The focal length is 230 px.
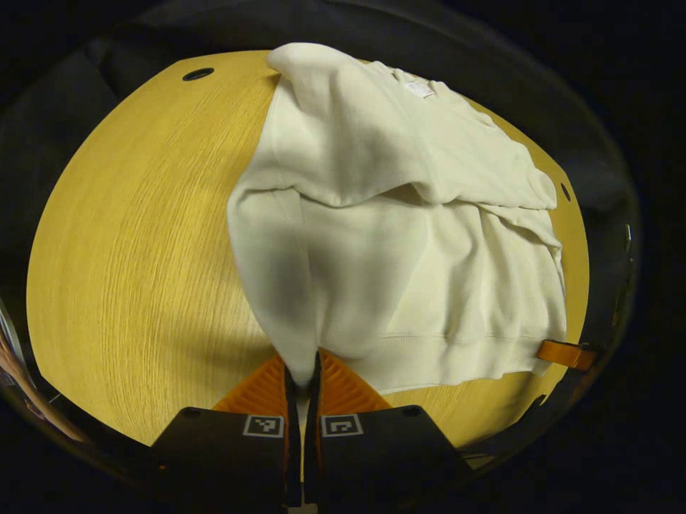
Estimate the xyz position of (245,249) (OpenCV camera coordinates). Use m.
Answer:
(-0.057, -0.005, 0.126)

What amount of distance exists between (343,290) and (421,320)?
0.223 ft

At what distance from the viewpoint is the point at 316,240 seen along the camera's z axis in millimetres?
142

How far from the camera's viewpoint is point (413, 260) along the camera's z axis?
0.515 feet

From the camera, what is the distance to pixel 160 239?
123 mm

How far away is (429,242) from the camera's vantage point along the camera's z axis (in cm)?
16.8

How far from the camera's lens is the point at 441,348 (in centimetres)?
15.7

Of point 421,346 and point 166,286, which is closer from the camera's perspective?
point 166,286

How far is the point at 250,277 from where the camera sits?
0.409ft

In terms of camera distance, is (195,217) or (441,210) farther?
(441,210)

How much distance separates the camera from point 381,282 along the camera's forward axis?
14.6 centimetres

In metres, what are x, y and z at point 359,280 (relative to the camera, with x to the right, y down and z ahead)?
(0.010, 0.016, 0.143)

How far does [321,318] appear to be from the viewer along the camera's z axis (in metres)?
0.136

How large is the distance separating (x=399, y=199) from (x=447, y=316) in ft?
0.358

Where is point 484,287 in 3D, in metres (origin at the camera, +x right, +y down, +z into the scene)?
(0.133, 0.030, 0.181)

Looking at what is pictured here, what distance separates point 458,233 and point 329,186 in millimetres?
114

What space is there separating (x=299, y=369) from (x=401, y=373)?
79mm

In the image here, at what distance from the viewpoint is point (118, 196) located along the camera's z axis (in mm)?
112

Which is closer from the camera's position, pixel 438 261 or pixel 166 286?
pixel 166 286

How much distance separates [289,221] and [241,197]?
0.036m

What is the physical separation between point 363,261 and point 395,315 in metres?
0.049
